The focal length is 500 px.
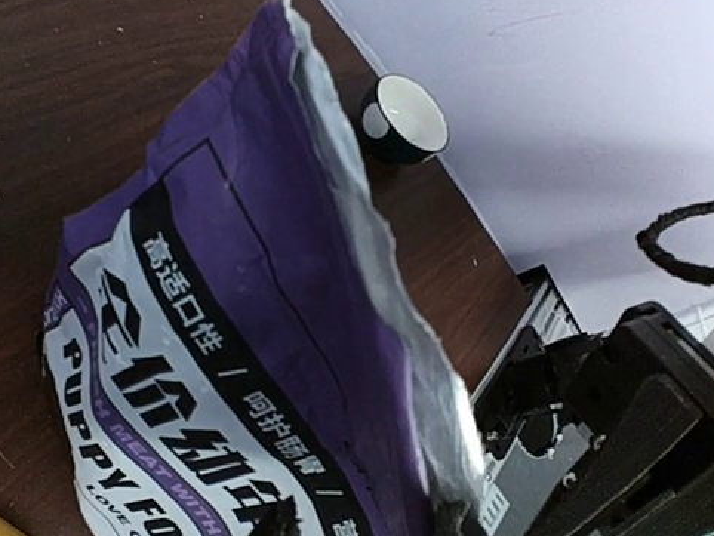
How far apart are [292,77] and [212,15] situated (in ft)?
1.695

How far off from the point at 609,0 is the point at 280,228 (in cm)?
59.8

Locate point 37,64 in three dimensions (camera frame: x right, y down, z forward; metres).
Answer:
(-0.293, -0.186, 0.367)

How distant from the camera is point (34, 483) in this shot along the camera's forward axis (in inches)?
10.49

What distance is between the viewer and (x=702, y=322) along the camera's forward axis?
1.368ft

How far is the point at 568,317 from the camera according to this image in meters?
0.735

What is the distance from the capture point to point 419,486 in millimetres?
91

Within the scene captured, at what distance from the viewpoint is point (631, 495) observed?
103 millimetres

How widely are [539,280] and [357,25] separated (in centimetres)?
48.3

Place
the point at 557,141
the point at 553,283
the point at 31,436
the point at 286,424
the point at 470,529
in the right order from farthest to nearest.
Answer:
the point at 553,283, the point at 557,141, the point at 31,436, the point at 286,424, the point at 470,529

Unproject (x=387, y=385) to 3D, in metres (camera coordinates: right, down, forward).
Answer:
(0.006, 0.023, 0.095)

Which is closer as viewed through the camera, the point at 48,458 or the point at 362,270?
the point at 362,270

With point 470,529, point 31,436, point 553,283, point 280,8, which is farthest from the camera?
point 553,283

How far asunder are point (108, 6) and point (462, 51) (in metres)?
0.461

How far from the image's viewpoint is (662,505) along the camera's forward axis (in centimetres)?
9.6

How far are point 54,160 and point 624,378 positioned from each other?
1.362 feet

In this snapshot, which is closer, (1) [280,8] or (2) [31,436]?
(1) [280,8]

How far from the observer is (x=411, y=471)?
9.2 cm

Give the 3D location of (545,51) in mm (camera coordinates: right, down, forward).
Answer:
(246, -283, 577)

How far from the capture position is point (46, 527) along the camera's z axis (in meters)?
0.259

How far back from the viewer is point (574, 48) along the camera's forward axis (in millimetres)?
554

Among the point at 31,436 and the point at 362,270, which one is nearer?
the point at 362,270

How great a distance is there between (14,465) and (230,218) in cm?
28.4
